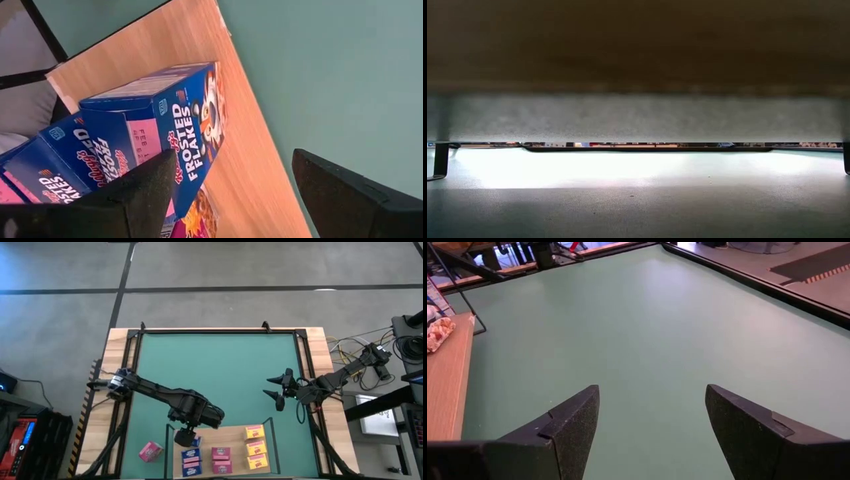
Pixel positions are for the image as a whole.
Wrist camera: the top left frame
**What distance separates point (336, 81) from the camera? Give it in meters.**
roughly 0.235 m

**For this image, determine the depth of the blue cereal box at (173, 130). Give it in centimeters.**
roughly 11.6 cm

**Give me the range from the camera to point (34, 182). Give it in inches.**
roughly 4.8 in

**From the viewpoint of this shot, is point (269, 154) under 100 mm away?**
nope

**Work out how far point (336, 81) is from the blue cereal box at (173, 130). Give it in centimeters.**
roughly 20.0 cm

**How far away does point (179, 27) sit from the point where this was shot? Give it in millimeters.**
roughly 196 mm

